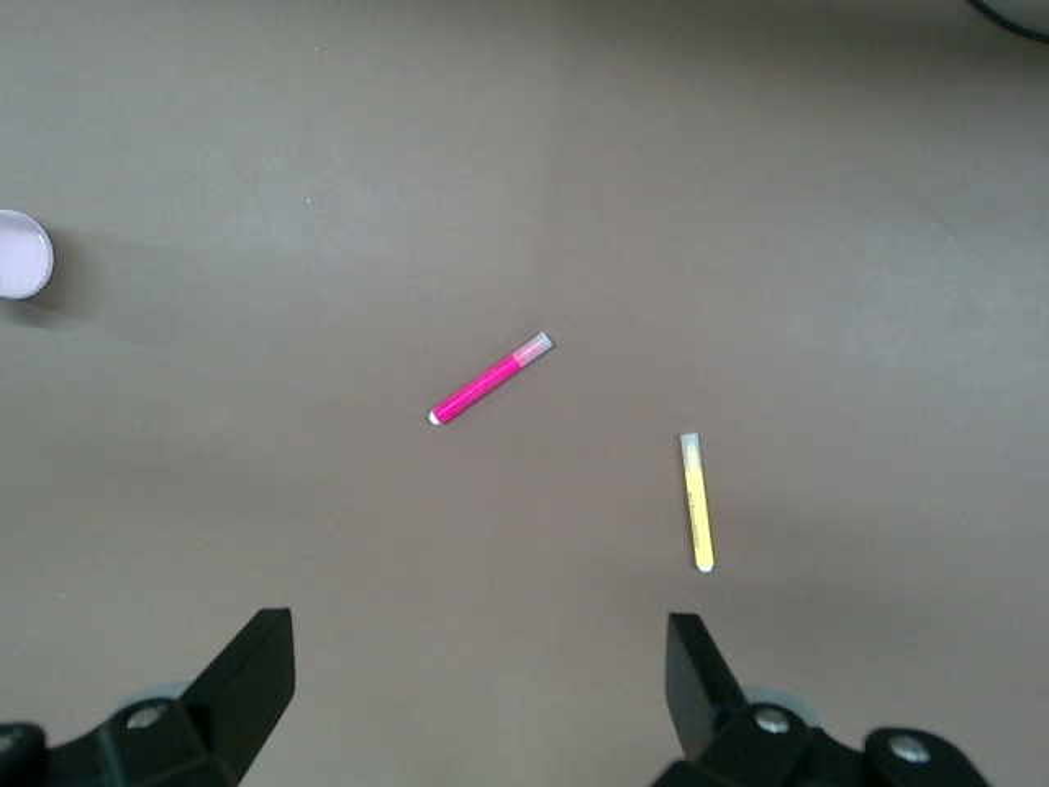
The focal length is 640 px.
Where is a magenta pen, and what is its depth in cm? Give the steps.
Position in the image: (518, 359)
Endpoints: (431, 422), (548, 337)
Size in pixels = sqrt((548 - 431)^2 + (422 - 337)^2) = 145 px
Actual size: about 13.5 cm
Depth = focal length * actual size / size in pixels = 640 * 13.5 / 145 = 59.6 cm
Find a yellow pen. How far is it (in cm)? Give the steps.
Position in the image: (690, 441)
Endpoints: (688, 433), (706, 572)
Size in pixels = sqrt((706 - 688)^2 + (572 - 433)^2) = 140 px
Actual size: about 13.4 cm
Depth = focal length * actual size / size in pixels = 640 * 13.4 / 140 = 61.3 cm
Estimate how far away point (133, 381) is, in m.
0.614
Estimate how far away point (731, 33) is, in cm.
55.8
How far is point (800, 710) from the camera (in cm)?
62.4
